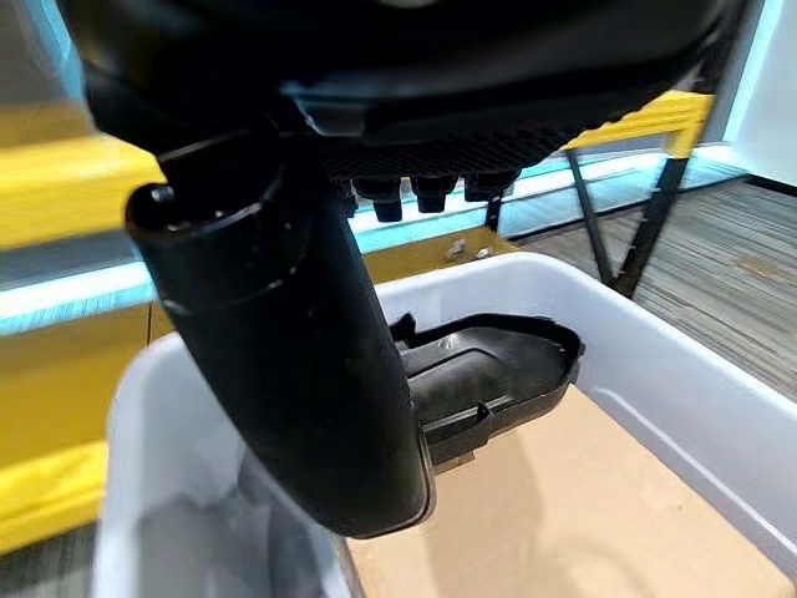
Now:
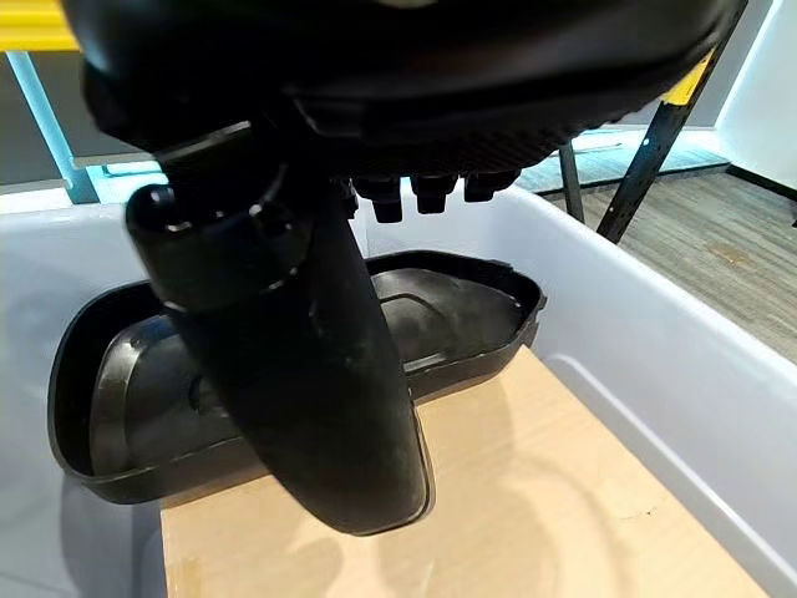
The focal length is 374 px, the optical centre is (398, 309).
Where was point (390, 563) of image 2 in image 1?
[485, 555]
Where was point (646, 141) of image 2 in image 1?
[657, 187]
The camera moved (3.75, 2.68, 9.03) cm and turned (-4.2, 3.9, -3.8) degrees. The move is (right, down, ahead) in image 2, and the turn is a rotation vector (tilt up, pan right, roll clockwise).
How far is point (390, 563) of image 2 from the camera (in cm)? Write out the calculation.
In image 1: (485, 555)
Lens distortion: small
Without the rotation = (485, 555) rotated by (4.2, -3.9, 3.8) degrees = (441, 519)
Shift in x = 441 - 390 = 51 px
Pixels from centre = 441 - 398 = 43 px
Depth = (focal length * move right - pixels from centre * move ahead) / shift = (374 * 3.75 - 43 * 9.03) / 51 = (1402.5 - 388.29) / 51 = 1014.21 / 51 = 19.9 cm
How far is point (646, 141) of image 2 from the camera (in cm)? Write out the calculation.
In image 1: (657, 187)
Lens distortion: small
Without the rotation = (657, 187) rotated by (4.2, -3.9, 3.8) degrees = (635, 179)
Shift in y = 179 - 141 = 38 px
Pixels from centre = 179 - 309 = -130 px
Depth = (focal length * move down - pixels from centre * move ahead) / shift = (374 * 2.68 - (-130) * 9.03) / 38 = (1002.32 - (-1173.9)) / 38 = 2176.22 / 38 = 57.3 cm
